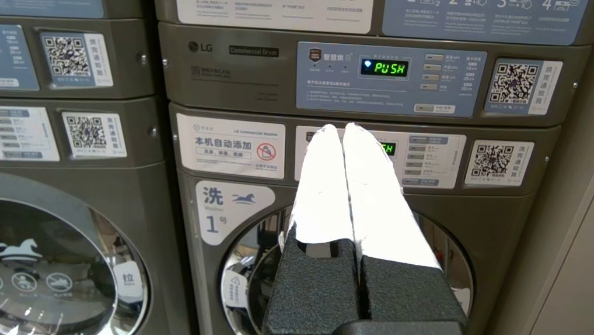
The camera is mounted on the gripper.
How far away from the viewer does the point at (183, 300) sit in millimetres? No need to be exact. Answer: 926 mm.
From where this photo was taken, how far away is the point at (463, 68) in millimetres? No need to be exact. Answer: 554 mm.
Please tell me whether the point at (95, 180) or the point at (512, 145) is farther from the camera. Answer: The point at (95, 180).
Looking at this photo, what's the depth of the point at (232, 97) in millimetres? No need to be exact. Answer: 613 mm.
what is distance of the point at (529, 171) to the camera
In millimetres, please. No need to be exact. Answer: 650 mm.
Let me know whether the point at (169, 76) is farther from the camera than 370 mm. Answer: Yes.
